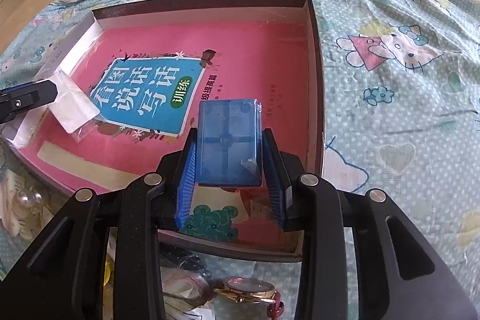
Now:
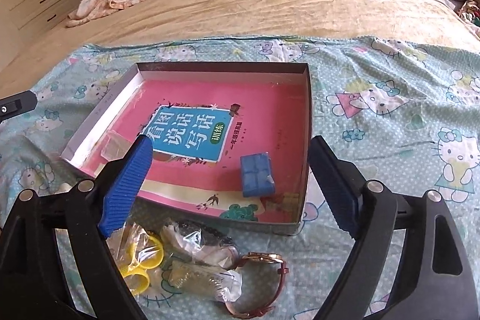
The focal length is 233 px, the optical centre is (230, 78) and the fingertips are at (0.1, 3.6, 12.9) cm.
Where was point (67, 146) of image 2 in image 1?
[11, 122]
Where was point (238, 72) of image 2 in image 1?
[215, 8]
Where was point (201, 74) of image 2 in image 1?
[168, 14]
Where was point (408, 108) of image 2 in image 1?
[444, 62]
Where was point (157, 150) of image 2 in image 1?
[104, 119]
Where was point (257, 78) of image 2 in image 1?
[241, 15]
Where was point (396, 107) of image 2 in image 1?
[428, 60]
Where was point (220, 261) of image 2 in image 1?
[183, 292]
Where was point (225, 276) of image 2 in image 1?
[189, 317]
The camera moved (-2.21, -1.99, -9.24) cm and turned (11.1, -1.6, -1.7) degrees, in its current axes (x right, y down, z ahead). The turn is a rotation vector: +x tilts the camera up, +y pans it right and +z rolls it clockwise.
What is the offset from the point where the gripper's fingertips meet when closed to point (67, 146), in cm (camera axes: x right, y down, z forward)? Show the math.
Match in image 1: (11, 122)
Lens distortion: too large to triangulate
Depth by eye ≈ 25.5 cm
Right of the camera ≈ -22.6 cm
Down from the camera ≈ 9.5 cm
From the fingertips = (right, down, depth) − fingertips = (-22.6, 9.5, 25.5) − (0.1, 3.6, 12.9) = (-22.7, 5.9, 12.6) cm
Between the fingers? no
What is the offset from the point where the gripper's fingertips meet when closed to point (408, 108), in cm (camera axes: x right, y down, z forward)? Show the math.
Match in image 1: (444, 62)
Lens distortion: too large to triangulate
Depth by eye ≈ 24.5 cm
Right of the camera ≈ 24.4 cm
Down from the camera ≈ 4.1 cm
From the fingertips = (right, down, depth) − fingertips = (24.4, 4.1, 24.5) − (0.1, 3.6, 12.9) = (24.3, 0.5, 11.6) cm
Between the fingers? no
